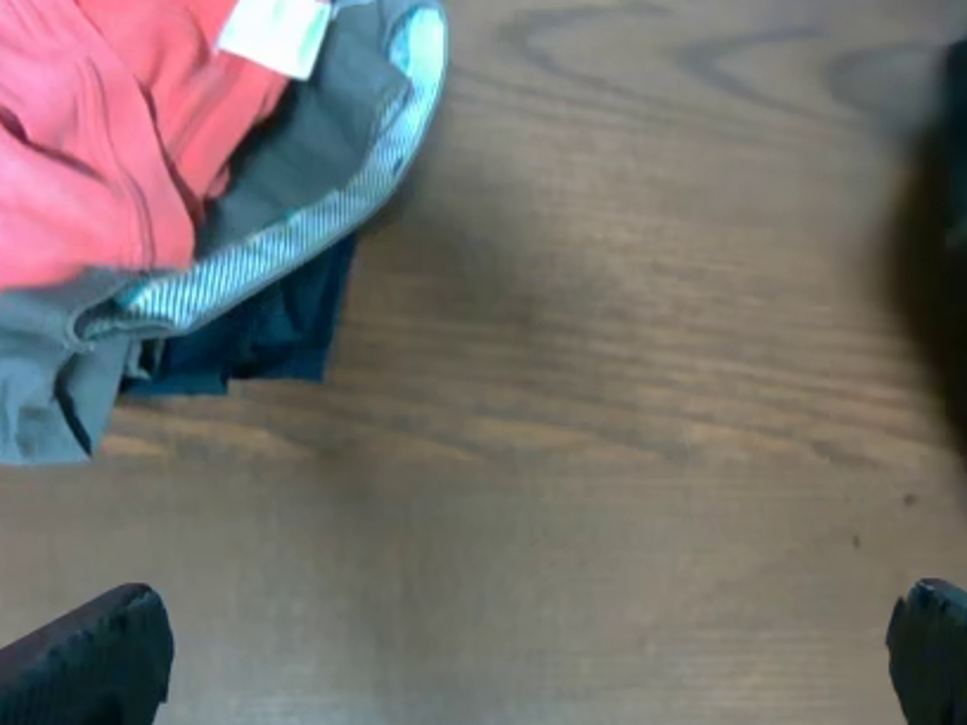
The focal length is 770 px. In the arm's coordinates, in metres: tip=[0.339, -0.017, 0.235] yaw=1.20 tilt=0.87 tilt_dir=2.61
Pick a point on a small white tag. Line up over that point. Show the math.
Small white tag: pixel (278, 20)
Going straight down, the gripper lands at: (414, 660)
Gap right in the image ≈ -0.073 m
Gap up in the image ≈ 0.217 m
Image right, in the arm's axes = (cos(yaw), sin(yaw)) = (cos(1.20), sin(1.20)) = (0.362, 0.932)
Image up, in the arm's axes = (-sin(yaw), cos(yaw)) = (-0.932, 0.362)
Move = gap right * image right + gap up * image up = -0.073 * (0.362, 0.932) + 0.217 * (-0.932, 0.362) = (-0.229, 0.011) m
Target = tip + move = (0.339, -0.017) + (-0.229, 0.011) = (0.110, -0.006) m
Length of the move = sqrt((-0.229)^2 + 0.011^2) = 0.229 m
Lined up before the move (within 0.02 m)? 0.229 >= 0.02, so no
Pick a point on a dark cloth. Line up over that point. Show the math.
Dark cloth: pixel (269, 339)
Going straight down, the gripper lands at: (414, 660)
Gap right in the image ≈ -0.069 m
Gap up in the image ≈ 0.118 m
Image right, in the arm's axes = (cos(yaw), sin(yaw)) = (cos(1.20), sin(1.20)) = (0.362, 0.932)
Image up, in the arm's axes = (-sin(yaw), cos(yaw)) = (-0.932, 0.362)
Move = gap right * image right + gap up * image up = -0.069 * (0.362, 0.932) + 0.118 * (-0.932, 0.362) = (-0.135, -0.022) m
Target = tip + move = (0.339, -0.017) + (-0.135, -0.022) = (0.204, -0.039) m
Length of the move = sqrt((-0.135)^2 + (-0.022)^2) = 0.137 m
Lined up before the move (within 0.02 m)? 0.137 >= 0.02, so no
